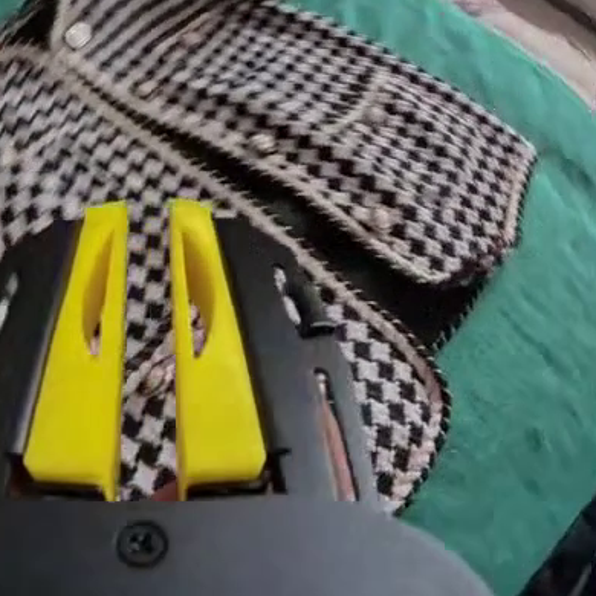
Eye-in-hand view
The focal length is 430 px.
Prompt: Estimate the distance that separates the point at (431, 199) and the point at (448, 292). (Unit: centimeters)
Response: 10.0 cm.

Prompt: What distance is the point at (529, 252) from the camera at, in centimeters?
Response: 49.4 cm.

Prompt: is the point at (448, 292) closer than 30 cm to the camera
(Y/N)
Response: N.

